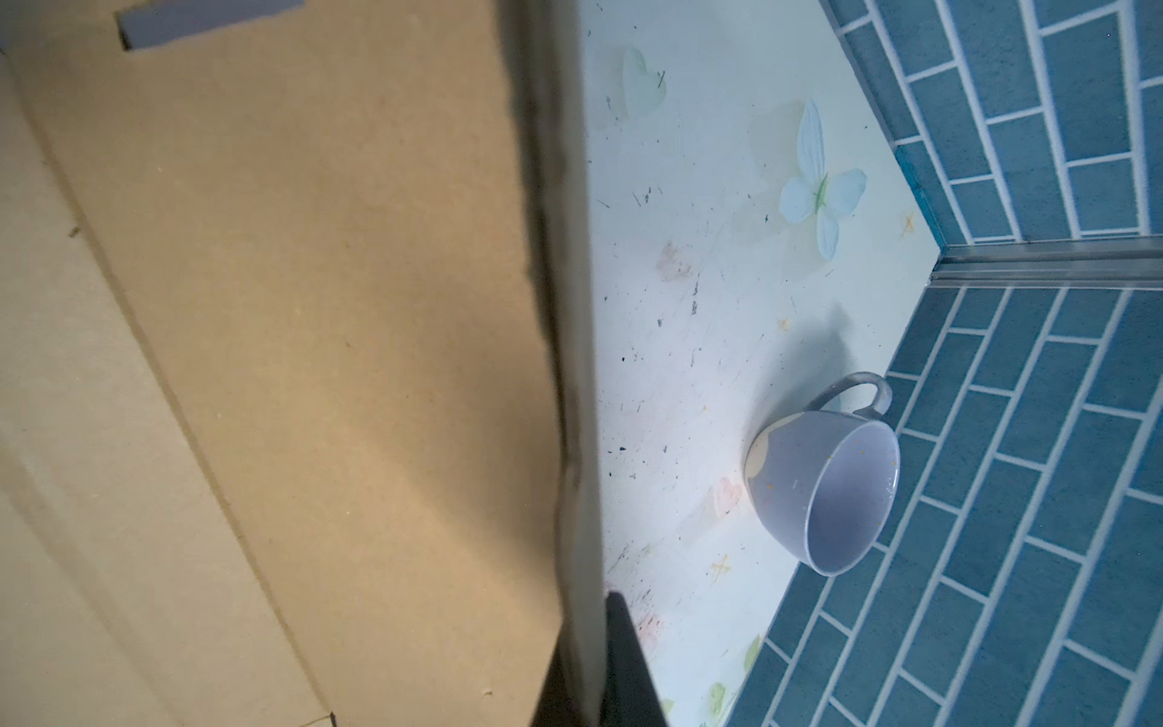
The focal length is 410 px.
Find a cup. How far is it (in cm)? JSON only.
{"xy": [821, 468], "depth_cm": 28.6}
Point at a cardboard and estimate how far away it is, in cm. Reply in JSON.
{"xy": [284, 160], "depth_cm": 9.1}
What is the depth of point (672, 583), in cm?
34.9
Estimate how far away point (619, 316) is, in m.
0.274
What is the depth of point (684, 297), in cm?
29.8
